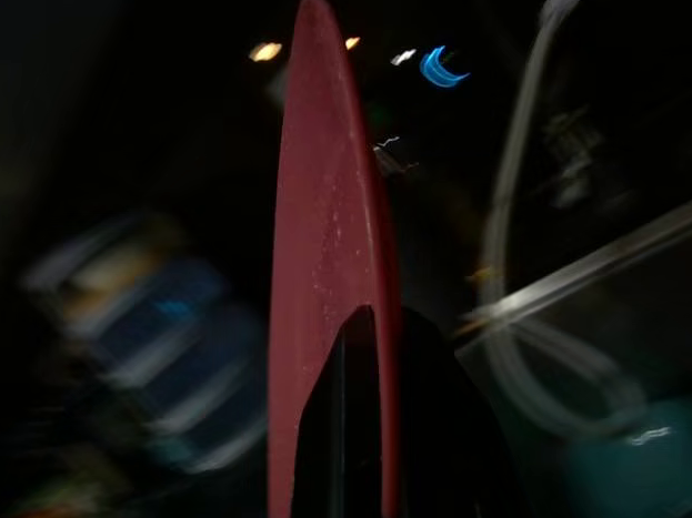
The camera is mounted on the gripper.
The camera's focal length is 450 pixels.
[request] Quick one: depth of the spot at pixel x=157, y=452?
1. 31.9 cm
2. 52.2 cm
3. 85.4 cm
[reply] 3
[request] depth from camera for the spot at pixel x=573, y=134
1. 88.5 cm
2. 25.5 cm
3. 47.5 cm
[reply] 3
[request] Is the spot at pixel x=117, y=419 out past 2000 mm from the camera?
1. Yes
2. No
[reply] 2
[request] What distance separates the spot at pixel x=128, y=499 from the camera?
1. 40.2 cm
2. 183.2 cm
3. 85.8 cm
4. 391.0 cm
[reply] 3
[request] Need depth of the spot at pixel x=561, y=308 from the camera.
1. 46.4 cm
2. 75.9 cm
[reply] 1
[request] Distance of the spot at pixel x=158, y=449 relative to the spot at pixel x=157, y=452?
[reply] 0.4 cm
